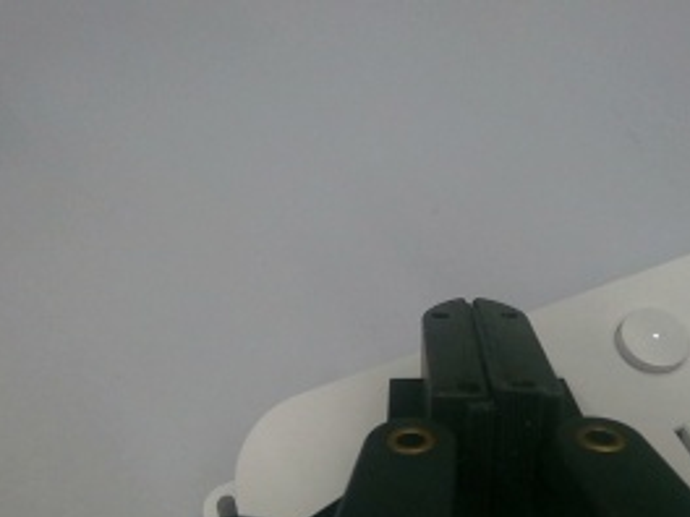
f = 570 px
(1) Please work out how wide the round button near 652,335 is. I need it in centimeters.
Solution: 1.5 cm.
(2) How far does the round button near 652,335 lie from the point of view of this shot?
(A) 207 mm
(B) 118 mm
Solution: B
